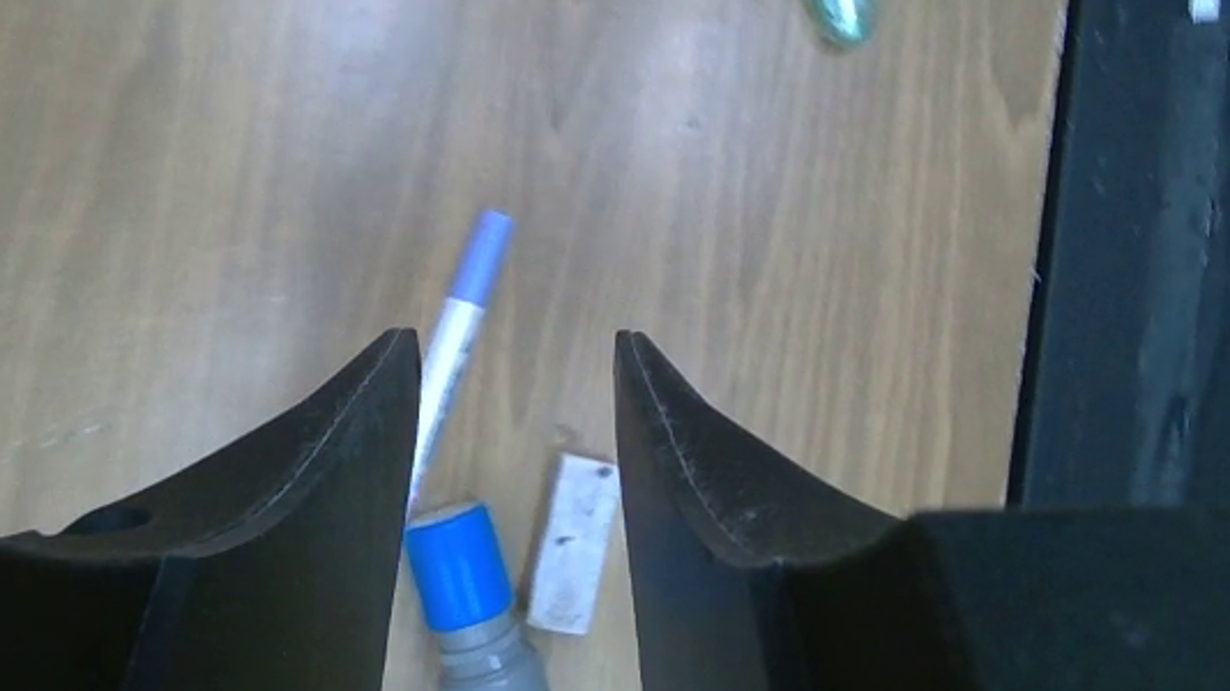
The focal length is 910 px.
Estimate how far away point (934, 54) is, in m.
0.330
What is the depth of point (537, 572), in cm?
28.2
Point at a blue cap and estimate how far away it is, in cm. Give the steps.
Pixel: (452, 549)
Opposite edges: (442, 510), (474, 623)
Apparent span = sqrt((474 - 442)^2 + (623 - 510)^2) = 117 px
Physical span ≈ 3.4 cm
Distance from the camera = focal length * physical span / apparent span = 910 * 3.4 / 117 = 26.4 cm
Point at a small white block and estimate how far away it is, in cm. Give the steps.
Pixel: (586, 487)
Opposite edges: (553, 629), (594, 461)
Apparent span = sqrt((594 - 553)^2 + (629 - 461)^2) = 173 px
Physical span ≈ 5.3 cm
Distance from the camera = focal length * physical span / apparent span = 910 * 5.3 / 173 = 27.9 cm
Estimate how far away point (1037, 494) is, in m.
0.324
